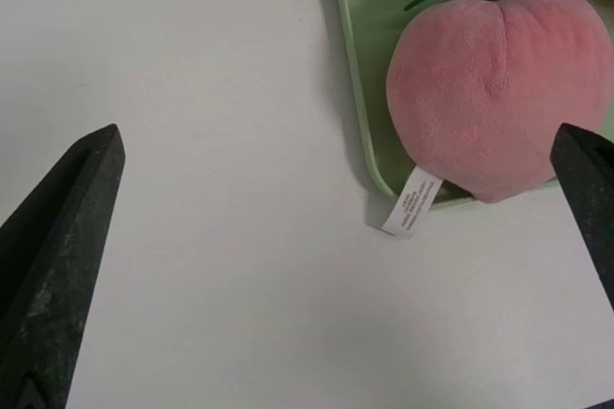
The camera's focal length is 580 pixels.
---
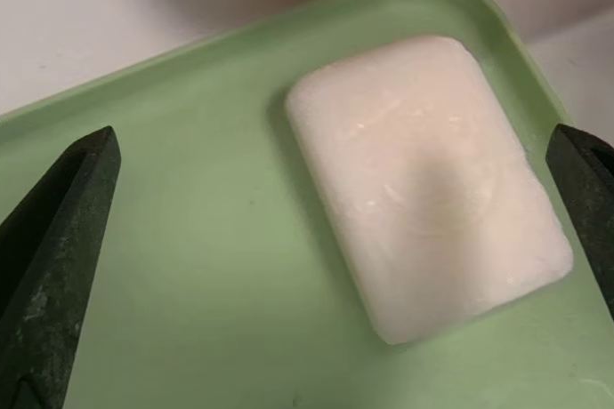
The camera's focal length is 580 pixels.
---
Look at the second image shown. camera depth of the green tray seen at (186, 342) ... 0.18 m
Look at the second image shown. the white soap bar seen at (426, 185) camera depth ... 0.17 m
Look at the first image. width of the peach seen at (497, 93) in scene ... 0.11 m
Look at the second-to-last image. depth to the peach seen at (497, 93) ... 0.26 m
